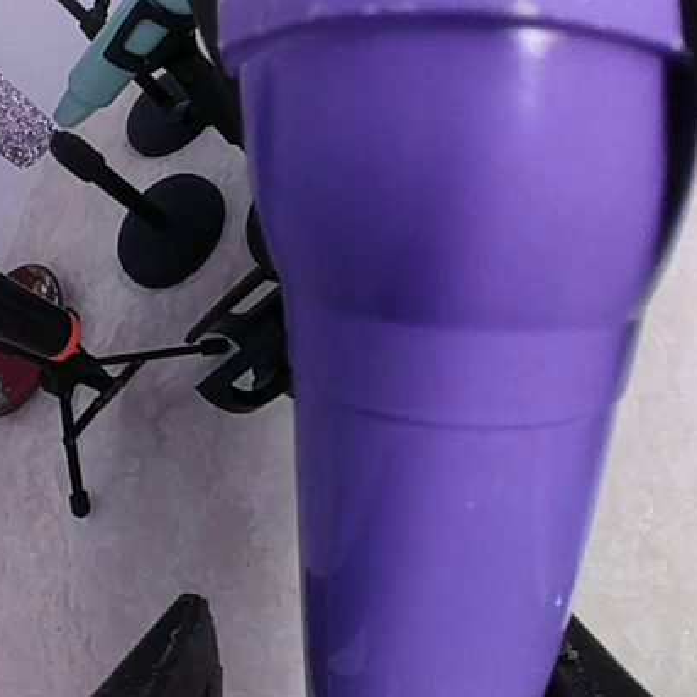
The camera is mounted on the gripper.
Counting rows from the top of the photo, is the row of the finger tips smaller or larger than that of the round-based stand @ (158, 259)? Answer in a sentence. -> The row number is larger for the finger tips.
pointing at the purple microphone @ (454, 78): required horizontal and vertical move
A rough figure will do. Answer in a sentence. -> The move is 1 cm to the right and 9 cm up.
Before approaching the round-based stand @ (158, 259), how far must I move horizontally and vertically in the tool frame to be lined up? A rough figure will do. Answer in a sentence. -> To center the round-based stand @ (158, 259) on the tool axis, the gripper moves 17 cm to the left and 8 cm down.
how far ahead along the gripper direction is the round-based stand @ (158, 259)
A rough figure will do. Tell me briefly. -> 40 cm along the approach axis.
